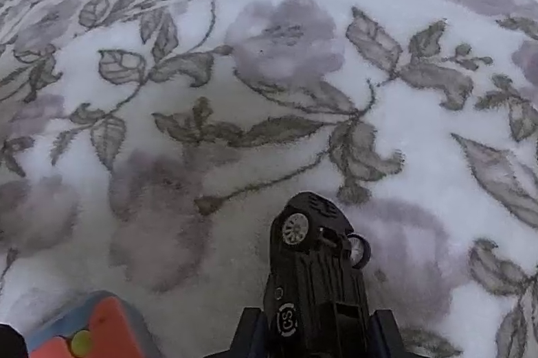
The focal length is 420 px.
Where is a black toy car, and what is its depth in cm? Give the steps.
Location: (314, 300)
Opposite edges: (265, 312), (367, 308)
Apparent size = √((367 − 265)² + (312 − 308)²) = 102 px
Actual size ≈ 3.0 cm
Depth = focal length × actual size ÷ apparent size = 420 × 3.0 ÷ 102 = 12.4 cm
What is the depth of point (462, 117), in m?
0.178
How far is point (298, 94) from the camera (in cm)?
19.1
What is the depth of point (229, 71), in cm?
20.2
